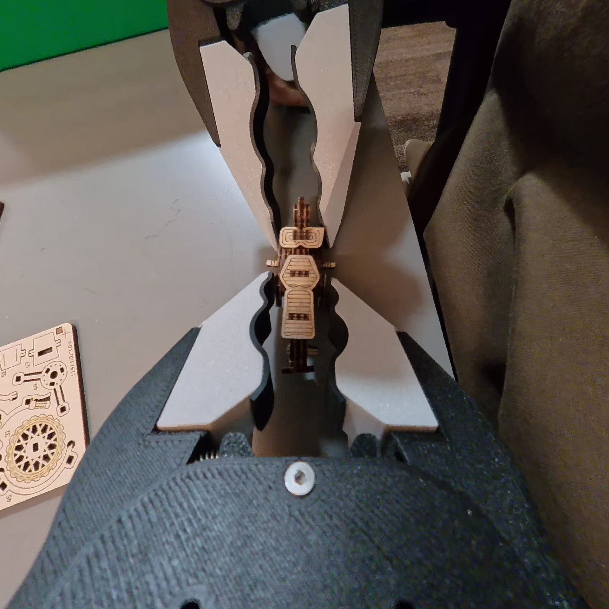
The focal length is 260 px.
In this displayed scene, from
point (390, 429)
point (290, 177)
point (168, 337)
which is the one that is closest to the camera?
point (390, 429)

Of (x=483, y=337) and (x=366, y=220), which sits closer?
(x=483, y=337)

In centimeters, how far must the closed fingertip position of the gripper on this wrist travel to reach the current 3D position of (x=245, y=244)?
5.3

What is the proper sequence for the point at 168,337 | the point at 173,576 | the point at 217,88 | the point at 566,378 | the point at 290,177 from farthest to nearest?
the point at 290,177, the point at 168,337, the point at 217,88, the point at 566,378, the point at 173,576

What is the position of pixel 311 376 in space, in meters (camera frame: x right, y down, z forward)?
(0.004, 0.041, 0.148)

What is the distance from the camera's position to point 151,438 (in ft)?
0.198

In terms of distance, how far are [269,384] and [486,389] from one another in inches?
4.96

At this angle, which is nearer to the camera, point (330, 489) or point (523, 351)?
point (330, 489)

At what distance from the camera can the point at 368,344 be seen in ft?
0.288

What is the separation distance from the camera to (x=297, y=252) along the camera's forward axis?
14.0 cm

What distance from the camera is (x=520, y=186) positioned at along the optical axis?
129 mm

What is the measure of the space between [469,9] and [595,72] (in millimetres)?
176

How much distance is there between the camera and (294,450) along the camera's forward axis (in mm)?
138

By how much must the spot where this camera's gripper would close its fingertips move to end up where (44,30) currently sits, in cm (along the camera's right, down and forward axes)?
(-22.0, -21.7, 6.4)

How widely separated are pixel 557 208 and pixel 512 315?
0.167 ft

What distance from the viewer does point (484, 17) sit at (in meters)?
0.207

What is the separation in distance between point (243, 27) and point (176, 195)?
107 mm

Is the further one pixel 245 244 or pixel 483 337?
pixel 245 244

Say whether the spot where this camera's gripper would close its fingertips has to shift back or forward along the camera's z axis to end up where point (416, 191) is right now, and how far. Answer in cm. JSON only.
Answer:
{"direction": "forward", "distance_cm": 4.5}

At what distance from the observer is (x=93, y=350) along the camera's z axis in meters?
0.159

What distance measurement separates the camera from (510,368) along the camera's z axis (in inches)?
4.75

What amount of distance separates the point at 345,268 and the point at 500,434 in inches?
4.63

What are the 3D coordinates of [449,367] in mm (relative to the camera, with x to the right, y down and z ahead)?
(83, 36, 145)

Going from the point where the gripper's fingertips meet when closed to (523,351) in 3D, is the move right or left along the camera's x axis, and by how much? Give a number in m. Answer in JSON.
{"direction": "right", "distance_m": 0.099}

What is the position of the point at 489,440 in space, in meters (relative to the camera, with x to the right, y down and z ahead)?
(0.044, 0.032, 0.061)

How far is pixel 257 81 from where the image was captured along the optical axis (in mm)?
121

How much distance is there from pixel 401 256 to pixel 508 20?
14.2 centimetres
